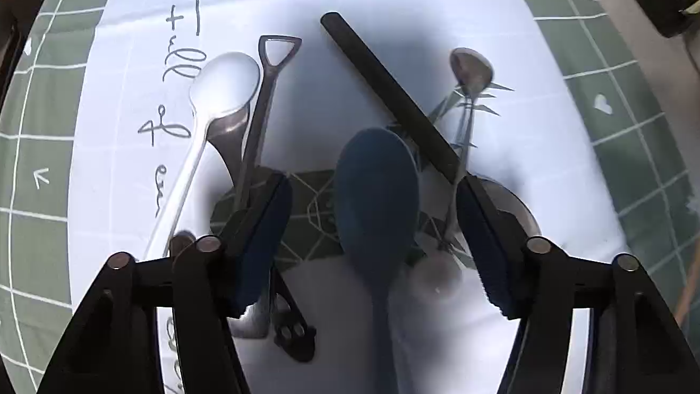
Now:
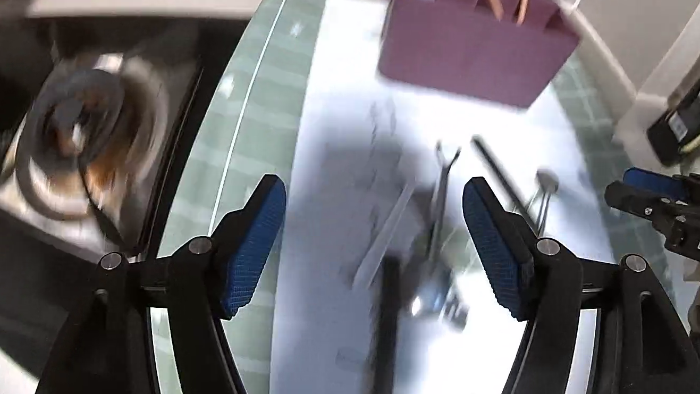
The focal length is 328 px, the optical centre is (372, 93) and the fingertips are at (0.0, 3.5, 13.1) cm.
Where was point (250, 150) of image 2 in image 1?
[36, 119]
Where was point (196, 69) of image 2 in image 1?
[9, 42]
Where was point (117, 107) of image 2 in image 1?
out of view
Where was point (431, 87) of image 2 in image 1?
out of view
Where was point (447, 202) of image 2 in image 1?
[268, 130]
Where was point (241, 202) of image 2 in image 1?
[31, 188]
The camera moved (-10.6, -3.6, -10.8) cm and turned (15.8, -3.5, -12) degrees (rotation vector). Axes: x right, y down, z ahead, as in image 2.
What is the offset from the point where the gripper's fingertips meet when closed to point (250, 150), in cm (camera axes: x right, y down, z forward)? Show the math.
In image 1: (36, 119)
Lens distortion: too large to triangulate
Estimated depth ≈ 23.6 cm
Right of the camera ≈ -9.4 cm
Down from the camera ≈ 4.3 cm
From the fingertips = (right, down, depth) - fingertips = (-9.4, 4.3, 23.6) - (0.0, 3.5, 13.1) = (-9.4, 0.8, 10.5) cm
Between the fingers? no
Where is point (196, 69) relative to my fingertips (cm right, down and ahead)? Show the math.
In image 1: (9, 42)
Lens distortion: too large to triangulate
Estimated depth ≈ 27.3 cm
Right of the camera ≈ -16.4 cm
Down from the camera ≈ -2.2 cm
From the fingertips = (right, down, depth) - fingertips = (-16.4, -2.2, 27.3) - (0.0, 3.5, 13.1) = (-16.4, -5.7, 14.2) cm
Between the fingers? no
